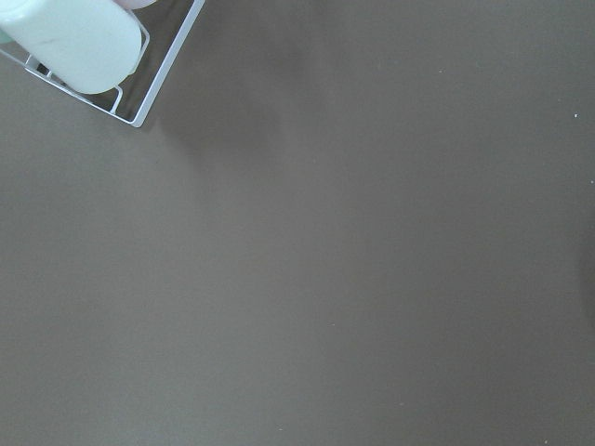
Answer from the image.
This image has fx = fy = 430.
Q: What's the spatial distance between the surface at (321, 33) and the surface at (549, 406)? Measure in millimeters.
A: about 394 mm
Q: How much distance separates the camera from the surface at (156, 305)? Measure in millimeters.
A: about 416 mm
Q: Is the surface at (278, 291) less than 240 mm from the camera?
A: no
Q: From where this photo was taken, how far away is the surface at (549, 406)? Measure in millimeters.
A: about 372 mm
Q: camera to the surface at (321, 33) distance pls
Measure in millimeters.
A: about 412 mm
